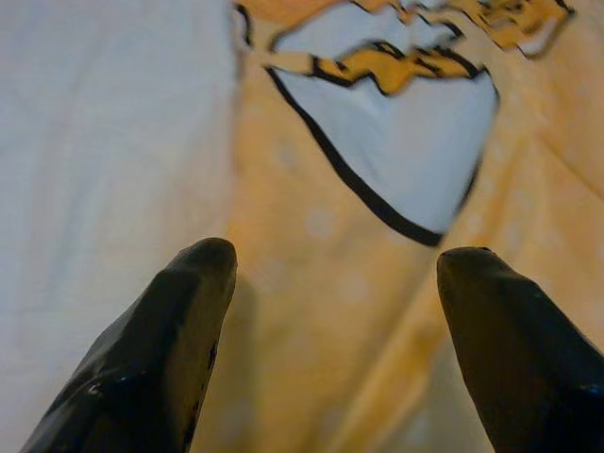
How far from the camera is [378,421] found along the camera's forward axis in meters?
0.117

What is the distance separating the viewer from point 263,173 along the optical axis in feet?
0.522

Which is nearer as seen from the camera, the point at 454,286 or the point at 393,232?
the point at 454,286

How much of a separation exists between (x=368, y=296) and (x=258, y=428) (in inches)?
2.17

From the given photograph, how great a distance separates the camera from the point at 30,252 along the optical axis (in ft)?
0.502

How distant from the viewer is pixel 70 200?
0.559 ft

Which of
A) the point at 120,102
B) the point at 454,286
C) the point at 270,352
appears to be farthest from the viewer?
the point at 120,102

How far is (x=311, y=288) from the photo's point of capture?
0.438ft

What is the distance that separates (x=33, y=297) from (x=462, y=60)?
0.246 metres

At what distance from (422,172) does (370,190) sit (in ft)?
0.089

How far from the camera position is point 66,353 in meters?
0.131

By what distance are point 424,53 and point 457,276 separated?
0.191 m

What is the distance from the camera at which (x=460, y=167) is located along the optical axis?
16.9cm

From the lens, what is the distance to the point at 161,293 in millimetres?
71

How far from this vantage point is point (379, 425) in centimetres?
11.7

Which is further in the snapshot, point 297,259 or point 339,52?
point 339,52

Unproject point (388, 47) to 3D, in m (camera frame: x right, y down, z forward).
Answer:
(0.055, -0.116, 0.243)

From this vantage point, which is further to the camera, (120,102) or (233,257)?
(120,102)

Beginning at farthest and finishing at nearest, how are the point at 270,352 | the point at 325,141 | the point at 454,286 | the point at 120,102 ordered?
the point at 120,102
the point at 325,141
the point at 270,352
the point at 454,286

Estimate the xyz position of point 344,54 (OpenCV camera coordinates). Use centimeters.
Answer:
(2.7, -11.0, 23.9)

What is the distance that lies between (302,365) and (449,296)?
53 mm

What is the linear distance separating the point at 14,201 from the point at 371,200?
15.5 centimetres

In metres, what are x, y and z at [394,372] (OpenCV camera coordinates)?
(0.030, 0.047, 0.123)
